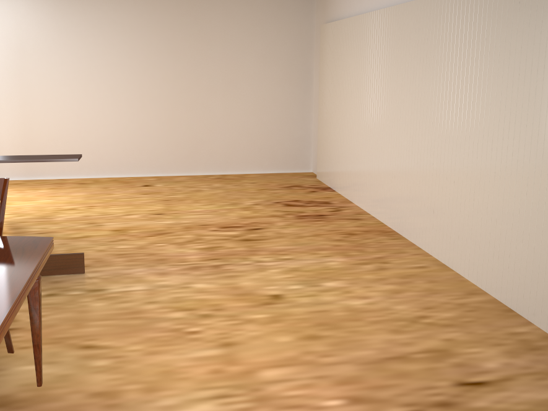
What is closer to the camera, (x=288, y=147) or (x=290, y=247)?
(x=290, y=247)

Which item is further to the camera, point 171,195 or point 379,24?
point 171,195

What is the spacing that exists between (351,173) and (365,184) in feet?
1.36

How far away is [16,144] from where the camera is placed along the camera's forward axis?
6.71 metres

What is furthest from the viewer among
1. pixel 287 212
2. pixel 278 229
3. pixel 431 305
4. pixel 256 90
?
pixel 256 90

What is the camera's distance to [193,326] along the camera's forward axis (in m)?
3.05

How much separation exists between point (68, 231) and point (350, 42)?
11.1 feet

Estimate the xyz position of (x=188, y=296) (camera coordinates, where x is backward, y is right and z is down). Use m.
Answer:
(-3.44, -0.53, 0.56)

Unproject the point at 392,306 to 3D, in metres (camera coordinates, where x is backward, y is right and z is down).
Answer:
(-3.35, 0.71, 0.60)

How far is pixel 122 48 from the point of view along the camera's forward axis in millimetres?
6692

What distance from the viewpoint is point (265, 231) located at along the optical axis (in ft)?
15.7

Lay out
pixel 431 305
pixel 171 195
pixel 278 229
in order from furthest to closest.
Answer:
1. pixel 171 195
2. pixel 278 229
3. pixel 431 305

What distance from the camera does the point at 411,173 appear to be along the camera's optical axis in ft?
14.8

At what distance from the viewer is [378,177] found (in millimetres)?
5178

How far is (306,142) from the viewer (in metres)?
7.50

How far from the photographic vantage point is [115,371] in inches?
102

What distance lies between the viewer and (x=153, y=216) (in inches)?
206

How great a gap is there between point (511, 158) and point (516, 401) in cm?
141

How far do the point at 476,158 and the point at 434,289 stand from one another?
893 mm

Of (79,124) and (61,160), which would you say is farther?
(79,124)

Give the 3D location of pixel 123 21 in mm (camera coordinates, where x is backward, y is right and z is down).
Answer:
(-6618, -1873, -2281)

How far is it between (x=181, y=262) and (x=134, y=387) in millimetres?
1581

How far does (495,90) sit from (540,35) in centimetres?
47
